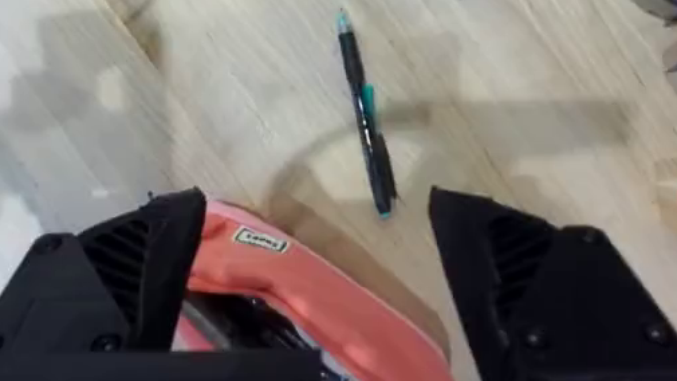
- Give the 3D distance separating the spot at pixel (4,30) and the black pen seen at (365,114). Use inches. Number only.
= 11.5
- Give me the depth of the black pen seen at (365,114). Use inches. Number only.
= 13.4
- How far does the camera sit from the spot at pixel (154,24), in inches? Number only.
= 13.9
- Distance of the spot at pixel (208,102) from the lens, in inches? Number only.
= 14.1
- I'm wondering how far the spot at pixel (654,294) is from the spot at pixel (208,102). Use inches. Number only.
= 13.3
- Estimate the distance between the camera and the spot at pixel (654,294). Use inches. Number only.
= 13.5
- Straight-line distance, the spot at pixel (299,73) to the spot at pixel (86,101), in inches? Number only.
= 6.7
